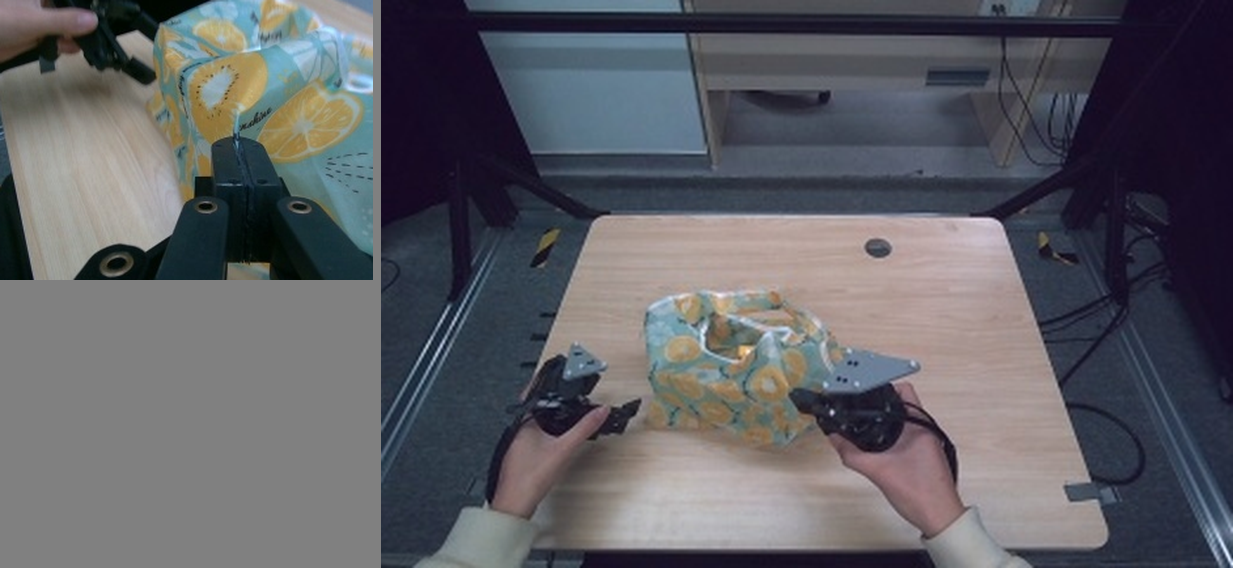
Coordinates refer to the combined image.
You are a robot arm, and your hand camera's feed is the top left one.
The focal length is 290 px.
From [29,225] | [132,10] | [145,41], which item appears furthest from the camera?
[145,41]

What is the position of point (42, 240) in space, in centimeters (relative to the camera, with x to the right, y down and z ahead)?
(-12.2, 8.6, 25.3)

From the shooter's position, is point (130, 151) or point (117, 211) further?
point (130, 151)

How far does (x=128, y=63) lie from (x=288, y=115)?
0.206m

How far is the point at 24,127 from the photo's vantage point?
34.7 cm

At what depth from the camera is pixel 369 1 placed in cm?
123.7

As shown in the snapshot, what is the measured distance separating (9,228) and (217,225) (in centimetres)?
35.0

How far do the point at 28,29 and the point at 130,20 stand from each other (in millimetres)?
119

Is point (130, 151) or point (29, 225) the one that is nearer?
point (29, 225)

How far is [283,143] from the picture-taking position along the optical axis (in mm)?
165

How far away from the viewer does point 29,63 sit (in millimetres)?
439

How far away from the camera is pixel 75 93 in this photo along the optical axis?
385 mm

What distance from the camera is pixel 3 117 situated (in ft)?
1.186

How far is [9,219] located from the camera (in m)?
0.343

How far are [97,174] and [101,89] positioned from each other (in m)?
0.139

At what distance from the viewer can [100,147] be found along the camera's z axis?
12.58 inches

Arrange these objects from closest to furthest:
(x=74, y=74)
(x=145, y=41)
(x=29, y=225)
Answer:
(x=29, y=225) < (x=74, y=74) < (x=145, y=41)

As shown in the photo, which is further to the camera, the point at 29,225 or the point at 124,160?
the point at 124,160

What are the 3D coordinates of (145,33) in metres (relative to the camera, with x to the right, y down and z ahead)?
(-0.054, -0.145, 0.392)

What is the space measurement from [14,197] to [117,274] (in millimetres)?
363

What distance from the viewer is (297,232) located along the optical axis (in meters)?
0.059

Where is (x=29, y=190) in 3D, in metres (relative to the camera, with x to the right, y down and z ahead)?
(-0.152, 0.049, 0.288)
